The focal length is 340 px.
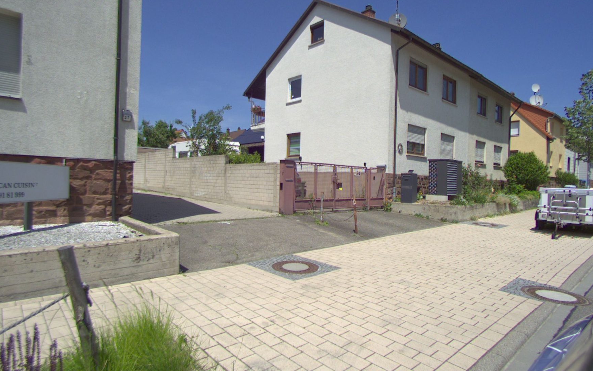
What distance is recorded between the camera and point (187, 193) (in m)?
15.4

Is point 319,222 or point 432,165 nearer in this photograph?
point 319,222

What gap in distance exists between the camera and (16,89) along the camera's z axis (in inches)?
233

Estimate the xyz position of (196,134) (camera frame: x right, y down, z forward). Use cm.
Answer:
(-473, -233, 1574)

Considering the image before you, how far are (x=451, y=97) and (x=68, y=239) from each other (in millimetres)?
19165

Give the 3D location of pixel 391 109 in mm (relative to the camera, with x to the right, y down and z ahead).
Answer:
(3931, -3037, 13976)

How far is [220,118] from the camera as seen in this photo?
53.6 feet

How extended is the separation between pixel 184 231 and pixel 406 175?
9245 mm

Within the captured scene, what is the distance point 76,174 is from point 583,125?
16.1 metres

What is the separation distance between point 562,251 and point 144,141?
35.8 meters

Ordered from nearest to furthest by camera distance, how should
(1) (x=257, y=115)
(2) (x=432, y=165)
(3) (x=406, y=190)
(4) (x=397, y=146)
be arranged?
(3) (x=406, y=190), (4) (x=397, y=146), (2) (x=432, y=165), (1) (x=257, y=115)

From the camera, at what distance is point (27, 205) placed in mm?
5436

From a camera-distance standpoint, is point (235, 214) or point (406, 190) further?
point (406, 190)

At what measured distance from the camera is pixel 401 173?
14.3 m

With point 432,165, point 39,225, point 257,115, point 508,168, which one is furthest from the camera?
point 508,168

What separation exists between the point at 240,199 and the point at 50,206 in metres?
6.52

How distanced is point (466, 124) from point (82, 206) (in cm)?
1901

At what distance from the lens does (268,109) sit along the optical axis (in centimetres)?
1985

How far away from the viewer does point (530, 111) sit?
110ft

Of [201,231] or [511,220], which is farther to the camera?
[511,220]

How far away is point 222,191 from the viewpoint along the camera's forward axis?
13108 millimetres

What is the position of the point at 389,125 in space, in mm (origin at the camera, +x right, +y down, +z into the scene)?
(3824, -2399, 13967)

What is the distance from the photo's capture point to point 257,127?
20622 millimetres
